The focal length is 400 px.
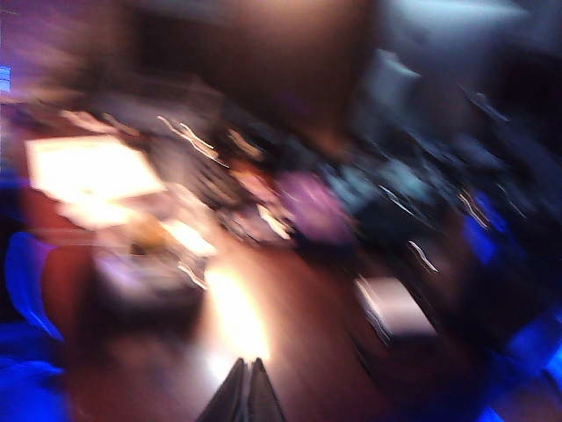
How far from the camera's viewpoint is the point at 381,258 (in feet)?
2.67

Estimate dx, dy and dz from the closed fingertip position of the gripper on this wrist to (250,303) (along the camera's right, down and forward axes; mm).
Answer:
(-48, 114, 549)

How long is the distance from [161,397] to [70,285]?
0.27 meters

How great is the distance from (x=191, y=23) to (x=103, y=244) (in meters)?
0.88

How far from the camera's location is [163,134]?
4.208ft

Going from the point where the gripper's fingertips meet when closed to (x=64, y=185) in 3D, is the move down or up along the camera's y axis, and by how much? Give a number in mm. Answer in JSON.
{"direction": "up", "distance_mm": 92}

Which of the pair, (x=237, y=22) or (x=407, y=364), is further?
(x=237, y=22)

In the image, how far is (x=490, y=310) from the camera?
2.299 feet

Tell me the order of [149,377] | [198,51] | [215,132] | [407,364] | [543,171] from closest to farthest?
[149,377] < [407,364] < [543,171] < [215,132] < [198,51]

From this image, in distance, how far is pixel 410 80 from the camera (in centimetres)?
131.3

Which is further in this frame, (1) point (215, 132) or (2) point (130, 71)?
(2) point (130, 71)

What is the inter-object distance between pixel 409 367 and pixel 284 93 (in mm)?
850

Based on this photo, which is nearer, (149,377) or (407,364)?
(149,377)

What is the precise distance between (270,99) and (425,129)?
0.52 metres

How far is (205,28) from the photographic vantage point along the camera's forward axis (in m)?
1.29

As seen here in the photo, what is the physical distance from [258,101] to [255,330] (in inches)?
31.63

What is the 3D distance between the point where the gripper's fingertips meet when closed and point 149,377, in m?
0.47

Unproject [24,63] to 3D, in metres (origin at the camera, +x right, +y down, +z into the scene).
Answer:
(-0.966, -0.538, 1.474)

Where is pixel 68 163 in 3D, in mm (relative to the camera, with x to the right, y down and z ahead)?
(-554, -116, 1021)

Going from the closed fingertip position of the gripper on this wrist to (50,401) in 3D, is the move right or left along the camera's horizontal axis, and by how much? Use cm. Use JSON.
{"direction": "left", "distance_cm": 26.0}

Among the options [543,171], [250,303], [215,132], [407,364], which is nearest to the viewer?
[407,364]

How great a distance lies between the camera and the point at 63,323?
56.1 centimetres

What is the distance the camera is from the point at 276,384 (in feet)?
1.68

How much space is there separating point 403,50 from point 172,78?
78.3 centimetres

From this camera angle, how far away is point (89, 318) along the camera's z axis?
575 millimetres

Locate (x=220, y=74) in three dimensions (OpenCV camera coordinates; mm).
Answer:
(-213, -443, 1310)

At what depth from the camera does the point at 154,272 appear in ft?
1.89
